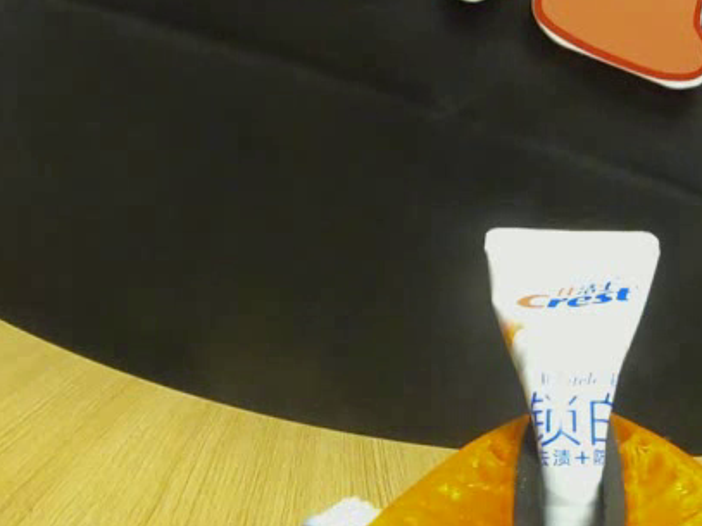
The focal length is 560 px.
[request] Report the point-to-point distance between the spot at pixel (570, 375) and the spot at pixel (685, 69).
A: 260 millimeters
B: 392 millimeters
[reply] B
[request] Which is closer to the camera if you compare the spot at pixel (570, 375) and the spot at pixel (685, 69)?
A: the spot at pixel (685, 69)
B: the spot at pixel (570, 375)
[reply] B
[request] Is it the spot at pixel (128, 300) or the spot at pixel (419, 57) that's farther from the camera?
A: the spot at pixel (419, 57)
B: the spot at pixel (128, 300)
[reply] B
